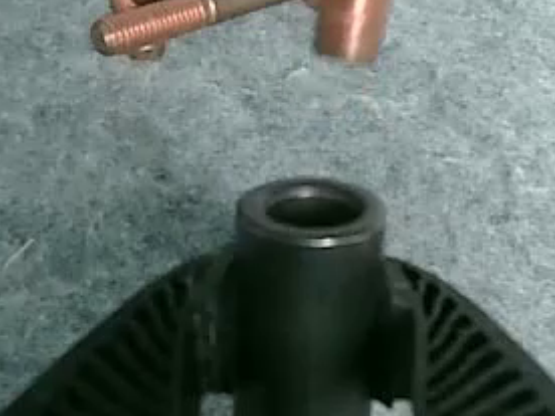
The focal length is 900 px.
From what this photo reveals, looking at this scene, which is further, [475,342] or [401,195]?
[401,195]

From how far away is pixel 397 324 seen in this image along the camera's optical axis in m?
0.113

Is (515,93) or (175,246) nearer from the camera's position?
(175,246)

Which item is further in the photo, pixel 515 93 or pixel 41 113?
pixel 515 93

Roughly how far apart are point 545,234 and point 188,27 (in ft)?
0.341

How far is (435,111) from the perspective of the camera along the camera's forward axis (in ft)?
0.787

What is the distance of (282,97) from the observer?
0.232m

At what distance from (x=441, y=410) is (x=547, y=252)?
0.137 metres

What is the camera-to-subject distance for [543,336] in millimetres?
212

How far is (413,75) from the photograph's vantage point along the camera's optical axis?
9.63 inches

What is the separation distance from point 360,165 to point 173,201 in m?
0.048

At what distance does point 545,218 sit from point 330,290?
13.4 cm

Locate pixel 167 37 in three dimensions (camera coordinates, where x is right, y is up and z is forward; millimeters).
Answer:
(-27, 42, 222)

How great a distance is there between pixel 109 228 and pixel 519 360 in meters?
0.121

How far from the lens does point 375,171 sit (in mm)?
225

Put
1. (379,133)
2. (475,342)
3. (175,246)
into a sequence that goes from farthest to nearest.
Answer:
(379,133) → (175,246) → (475,342)

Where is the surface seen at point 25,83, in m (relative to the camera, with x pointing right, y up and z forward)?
(-0.059, 0.030, 0.218)

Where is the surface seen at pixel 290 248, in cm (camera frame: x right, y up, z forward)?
(0.2, -0.5, 10.8)

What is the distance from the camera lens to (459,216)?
224 millimetres

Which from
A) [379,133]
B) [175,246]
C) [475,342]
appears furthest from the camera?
[379,133]

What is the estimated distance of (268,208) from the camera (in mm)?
116

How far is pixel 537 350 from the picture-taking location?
0.687ft

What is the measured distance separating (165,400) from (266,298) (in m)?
0.019
